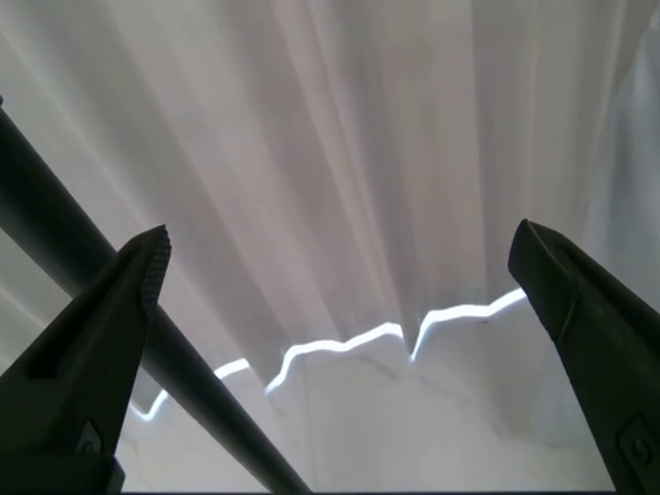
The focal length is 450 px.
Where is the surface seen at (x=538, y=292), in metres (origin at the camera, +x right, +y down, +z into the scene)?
(0.066, 0.014, 0.146)

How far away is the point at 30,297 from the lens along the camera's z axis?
98.8 cm

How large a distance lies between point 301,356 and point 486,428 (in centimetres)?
52.7

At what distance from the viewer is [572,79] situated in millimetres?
834

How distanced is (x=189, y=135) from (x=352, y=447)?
822 millimetres

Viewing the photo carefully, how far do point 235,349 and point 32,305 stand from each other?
0.499 metres

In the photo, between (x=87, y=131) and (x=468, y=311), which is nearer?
(x=87, y=131)

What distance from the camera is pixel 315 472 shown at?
1084 mm

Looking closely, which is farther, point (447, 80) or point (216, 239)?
point (216, 239)

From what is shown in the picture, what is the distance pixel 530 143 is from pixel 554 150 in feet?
0.195

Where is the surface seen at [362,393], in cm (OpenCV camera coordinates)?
(8.3, 39.0, 119.7)

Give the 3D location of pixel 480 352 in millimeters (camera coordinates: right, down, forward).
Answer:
(390, 276, 1194)

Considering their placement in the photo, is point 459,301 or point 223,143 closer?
point 223,143

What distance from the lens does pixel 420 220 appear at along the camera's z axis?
1045mm

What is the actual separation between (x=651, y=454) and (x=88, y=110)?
0.823m

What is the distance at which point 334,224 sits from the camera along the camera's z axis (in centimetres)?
101.6

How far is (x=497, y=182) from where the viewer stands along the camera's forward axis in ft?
3.209

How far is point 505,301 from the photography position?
49.35 inches

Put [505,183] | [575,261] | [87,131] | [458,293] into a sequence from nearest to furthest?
[575,261] < [87,131] < [505,183] < [458,293]

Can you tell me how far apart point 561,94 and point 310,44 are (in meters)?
0.478

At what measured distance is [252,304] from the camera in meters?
1.150

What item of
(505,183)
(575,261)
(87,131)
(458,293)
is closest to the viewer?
(575,261)

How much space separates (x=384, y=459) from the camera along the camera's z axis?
1.067 metres
